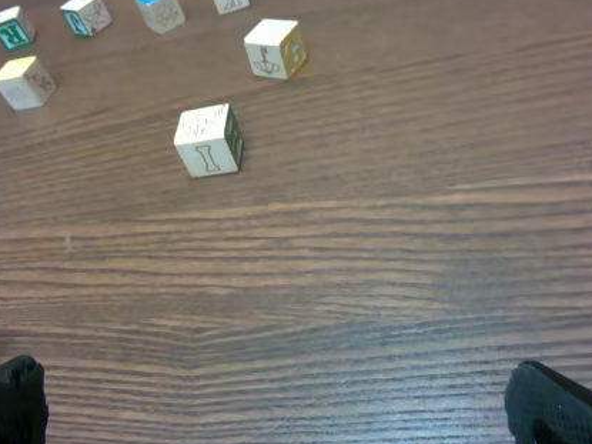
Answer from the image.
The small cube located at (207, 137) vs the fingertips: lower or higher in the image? higher
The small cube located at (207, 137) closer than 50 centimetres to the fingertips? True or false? true
